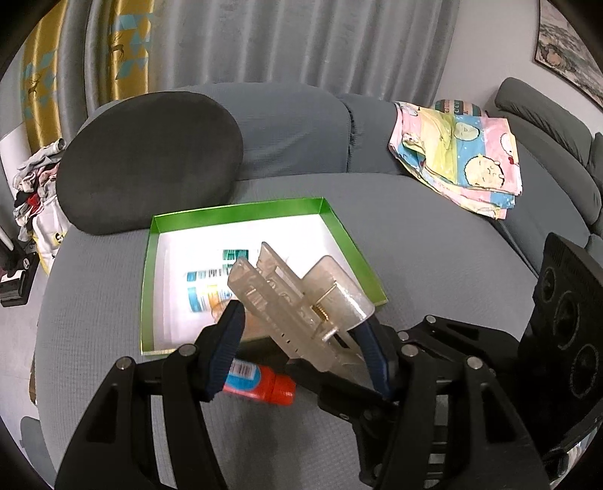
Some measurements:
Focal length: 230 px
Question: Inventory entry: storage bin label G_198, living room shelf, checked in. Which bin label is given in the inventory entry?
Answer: G_198

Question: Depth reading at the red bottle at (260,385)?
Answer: 17.7 centimetres

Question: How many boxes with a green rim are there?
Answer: There is one box with a green rim.

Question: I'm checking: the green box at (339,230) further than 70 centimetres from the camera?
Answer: No

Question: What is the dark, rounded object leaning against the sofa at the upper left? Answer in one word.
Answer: Cushion

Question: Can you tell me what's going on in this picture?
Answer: A black robotic gripper holds a clear plastic object over a grey sofa, where a green-rimmed white box with bottles inside sits near a red bottle and a colourful cloth.

